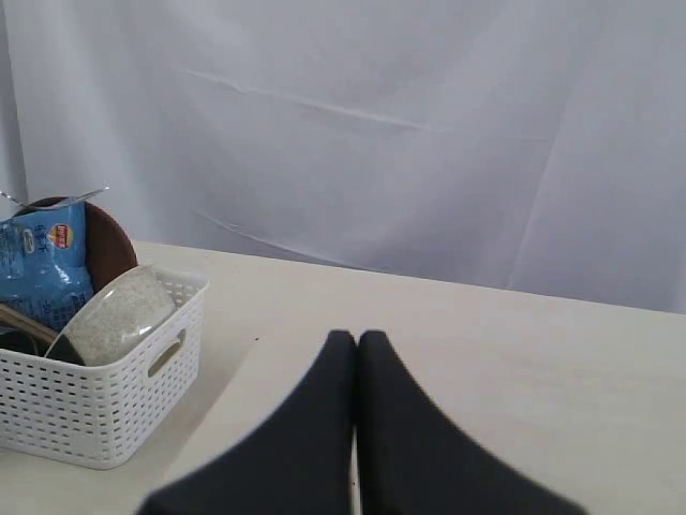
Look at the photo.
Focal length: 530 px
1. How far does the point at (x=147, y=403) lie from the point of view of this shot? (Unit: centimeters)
38.8
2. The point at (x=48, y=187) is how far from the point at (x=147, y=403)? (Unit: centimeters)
74.4
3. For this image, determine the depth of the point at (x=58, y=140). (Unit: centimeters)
93.3
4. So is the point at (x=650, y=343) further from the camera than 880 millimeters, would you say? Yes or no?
No
